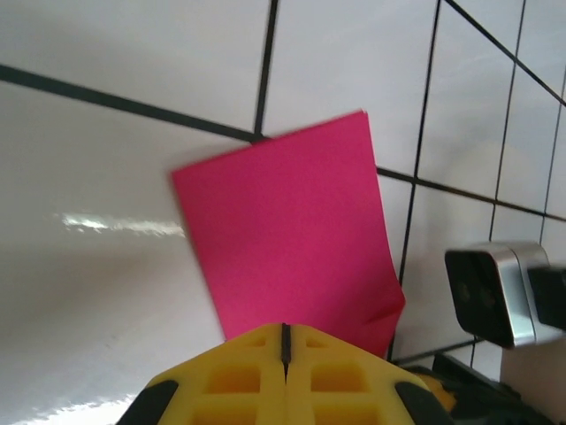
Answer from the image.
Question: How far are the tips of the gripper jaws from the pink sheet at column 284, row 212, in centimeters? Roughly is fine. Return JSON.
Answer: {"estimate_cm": 6}

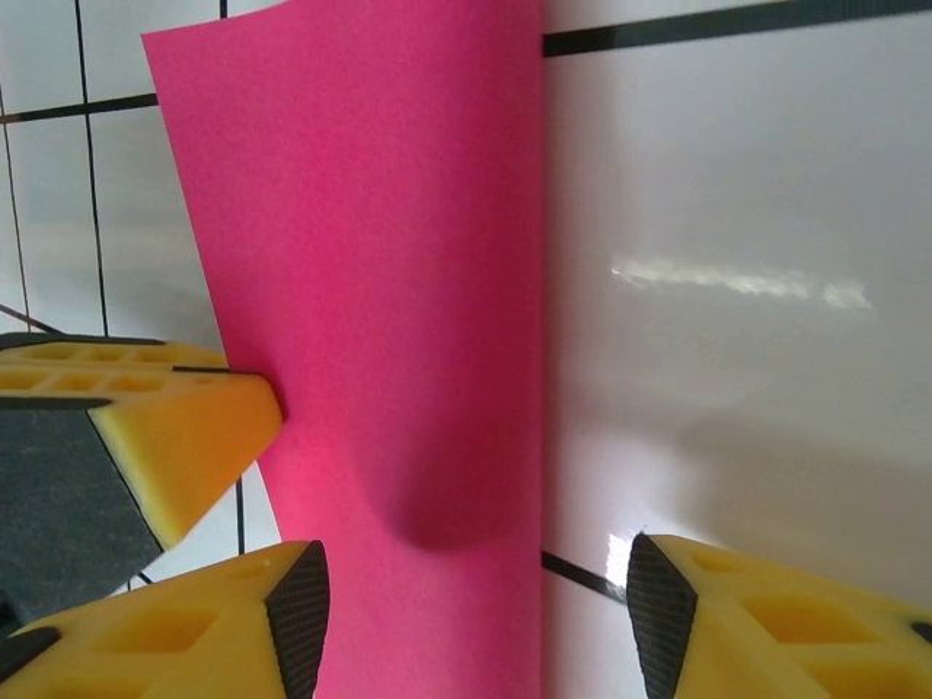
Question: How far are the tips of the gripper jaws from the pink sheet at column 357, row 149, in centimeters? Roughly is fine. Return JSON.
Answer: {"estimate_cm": 8}

